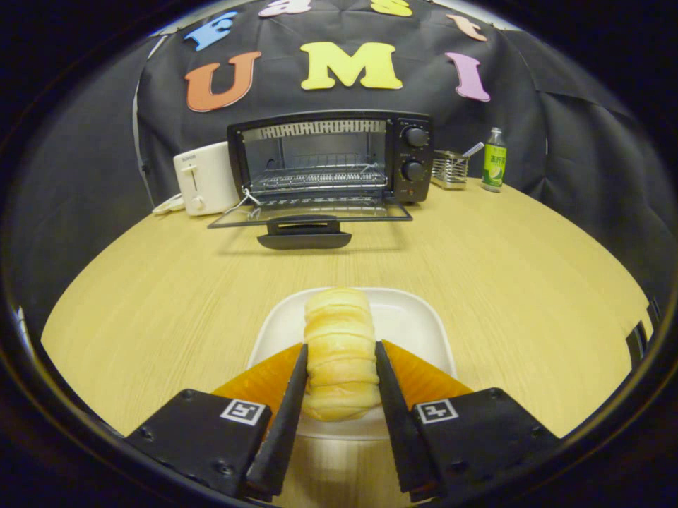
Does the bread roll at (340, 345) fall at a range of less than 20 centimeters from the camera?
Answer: yes
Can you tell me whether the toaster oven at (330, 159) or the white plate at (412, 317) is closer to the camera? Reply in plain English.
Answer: Of the two, the toaster oven at (330, 159) and the white plate at (412, 317), the one nearest the camera is the white plate.
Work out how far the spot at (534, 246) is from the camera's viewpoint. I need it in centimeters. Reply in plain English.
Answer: The spot at (534, 246) appears at a camera distance of 25.6 centimeters.
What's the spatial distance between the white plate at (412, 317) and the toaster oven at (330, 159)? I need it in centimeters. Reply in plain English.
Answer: The distance separating the white plate at (412, 317) and the toaster oven at (330, 159) is roughly 45.8 centimeters.
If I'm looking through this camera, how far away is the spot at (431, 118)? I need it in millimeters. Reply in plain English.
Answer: The distance from the camera to the spot at (431, 118) is 266 millimeters.
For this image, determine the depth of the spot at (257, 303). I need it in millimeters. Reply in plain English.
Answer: From where the picture was taken, the spot at (257, 303) is about 196 millimeters away.
